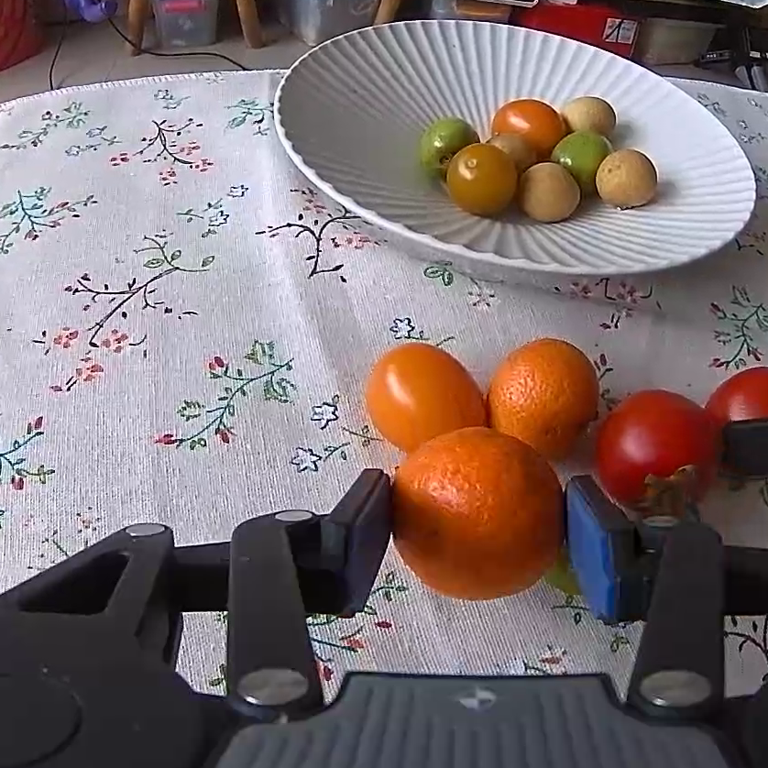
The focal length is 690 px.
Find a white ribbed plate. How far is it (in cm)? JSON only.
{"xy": [351, 111], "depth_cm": 28.7}
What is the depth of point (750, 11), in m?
1.25
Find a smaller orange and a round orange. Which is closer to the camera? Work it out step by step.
Smaller orange: at (530, 119), depth ≈ 29.9 cm
Round orange: at (478, 504), depth ≈ 13.9 cm
Comparison: 13.9 < 29.9
Answer: round orange
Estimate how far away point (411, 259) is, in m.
0.26
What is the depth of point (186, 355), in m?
0.22
